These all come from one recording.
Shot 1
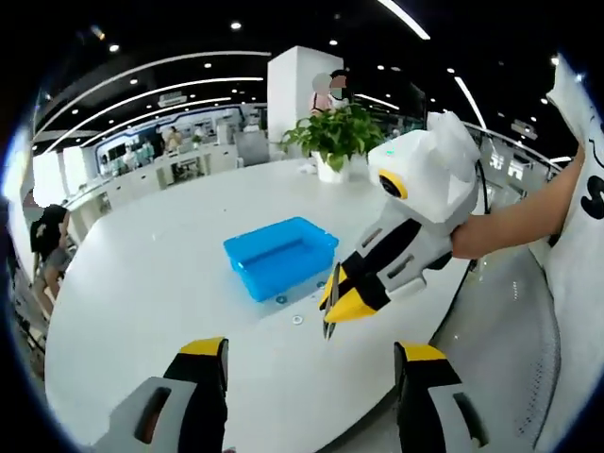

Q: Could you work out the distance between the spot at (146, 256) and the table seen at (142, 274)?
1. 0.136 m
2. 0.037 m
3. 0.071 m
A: 3.
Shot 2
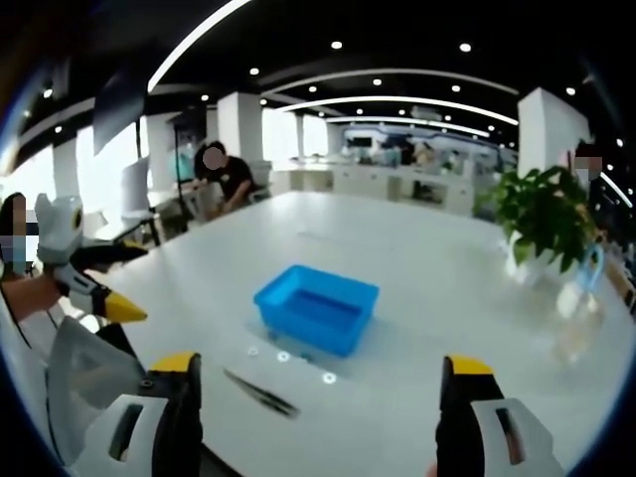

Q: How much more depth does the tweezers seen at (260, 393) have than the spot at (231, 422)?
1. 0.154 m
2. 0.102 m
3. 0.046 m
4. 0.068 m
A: 3.
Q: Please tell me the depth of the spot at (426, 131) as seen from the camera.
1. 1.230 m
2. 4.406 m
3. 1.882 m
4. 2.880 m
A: 2.
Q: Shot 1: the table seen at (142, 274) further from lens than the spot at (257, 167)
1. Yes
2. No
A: 2.
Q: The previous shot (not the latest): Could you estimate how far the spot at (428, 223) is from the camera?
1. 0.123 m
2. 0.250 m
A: 1.
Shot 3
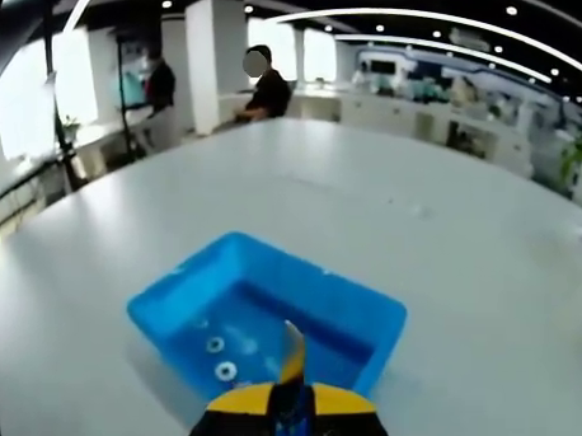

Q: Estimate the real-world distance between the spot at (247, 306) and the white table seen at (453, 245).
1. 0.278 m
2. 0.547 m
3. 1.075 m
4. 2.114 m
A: 1.
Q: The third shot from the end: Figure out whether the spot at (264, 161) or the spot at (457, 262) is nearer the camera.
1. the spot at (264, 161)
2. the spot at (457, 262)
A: 2.
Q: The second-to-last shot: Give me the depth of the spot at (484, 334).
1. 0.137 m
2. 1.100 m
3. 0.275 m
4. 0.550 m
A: 3.
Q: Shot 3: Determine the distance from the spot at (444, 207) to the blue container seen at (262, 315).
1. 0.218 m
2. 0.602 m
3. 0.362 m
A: 3.
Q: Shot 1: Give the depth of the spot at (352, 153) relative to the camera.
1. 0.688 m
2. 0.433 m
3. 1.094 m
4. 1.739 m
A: 1.
